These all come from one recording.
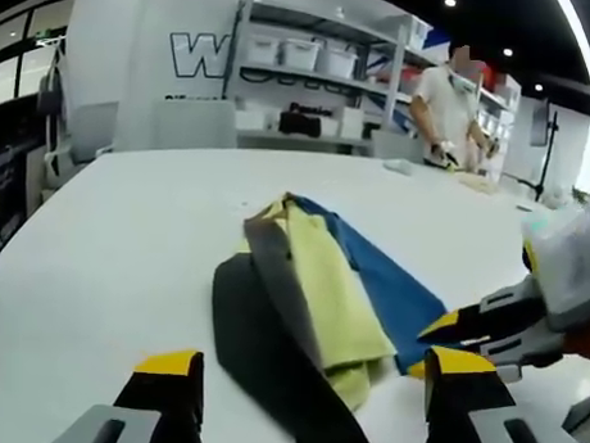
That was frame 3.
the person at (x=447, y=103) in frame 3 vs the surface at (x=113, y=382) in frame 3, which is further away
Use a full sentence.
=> Comparing the surface at (x=113, y=382) in frame 3 and the person at (x=447, y=103) in frame 3, the more distant object is the person at (x=447, y=103) in frame 3.
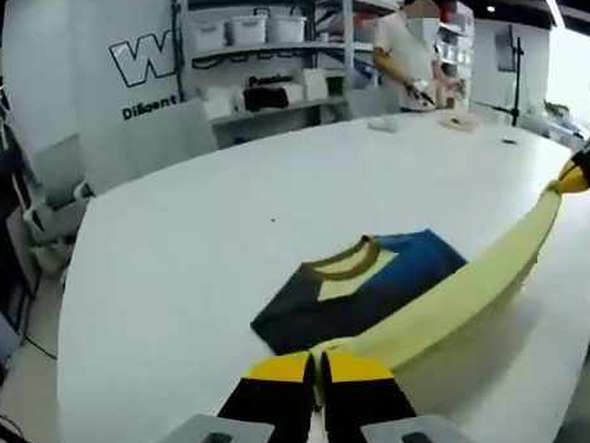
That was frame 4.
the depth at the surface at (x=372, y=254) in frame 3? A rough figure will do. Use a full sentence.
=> Seen from the camera, the surface at (x=372, y=254) in frame 3 lies at a depth of 399 millimeters.
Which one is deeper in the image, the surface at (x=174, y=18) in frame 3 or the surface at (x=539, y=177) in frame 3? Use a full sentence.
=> Of the two, the surface at (x=539, y=177) in frame 3 and the surface at (x=174, y=18) in frame 3, the farther is the surface at (x=174, y=18) in frame 3.
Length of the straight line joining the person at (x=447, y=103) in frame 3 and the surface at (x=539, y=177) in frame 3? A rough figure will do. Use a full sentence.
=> As the crow flies, the person at (x=447, y=103) in frame 3 to the surface at (x=539, y=177) in frame 3 is 1010 millimeters.
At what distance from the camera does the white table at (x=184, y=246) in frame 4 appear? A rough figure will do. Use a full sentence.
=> The range from the camera to the white table at (x=184, y=246) in frame 4 is 497 millimeters.
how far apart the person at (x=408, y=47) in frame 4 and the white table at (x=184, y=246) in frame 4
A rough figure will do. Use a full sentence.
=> The person at (x=408, y=47) in frame 4 and the white table at (x=184, y=246) in frame 4 are 1597 millimeters apart.
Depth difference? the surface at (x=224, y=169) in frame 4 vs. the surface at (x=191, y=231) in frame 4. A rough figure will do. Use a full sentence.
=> Behind the surface at (x=191, y=231) in frame 4, at a greater camera distance, sits the surface at (x=224, y=169) in frame 4, by 290 millimeters.
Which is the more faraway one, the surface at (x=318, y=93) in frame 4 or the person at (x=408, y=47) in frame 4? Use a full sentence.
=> Of the two, the surface at (x=318, y=93) in frame 4 and the person at (x=408, y=47) in frame 4, the farther is the surface at (x=318, y=93) in frame 4.
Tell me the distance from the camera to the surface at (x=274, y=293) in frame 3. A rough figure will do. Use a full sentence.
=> Along the camera's viewing axis, the surface at (x=274, y=293) in frame 3 is 254 millimeters out.
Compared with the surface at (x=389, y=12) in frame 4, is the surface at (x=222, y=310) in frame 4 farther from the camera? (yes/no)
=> No.
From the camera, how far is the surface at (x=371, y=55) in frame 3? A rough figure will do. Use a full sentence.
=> The picture puts the surface at (x=371, y=55) in frame 3 at a depth of 2682 millimeters.
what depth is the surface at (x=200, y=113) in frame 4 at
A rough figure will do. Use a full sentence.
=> The camera sees the surface at (x=200, y=113) in frame 4 at a depth of 1234 millimeters.
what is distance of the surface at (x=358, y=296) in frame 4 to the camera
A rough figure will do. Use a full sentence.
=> The depth of the surface at (x=358, y=296) in frame 4 is 350 millimeters.
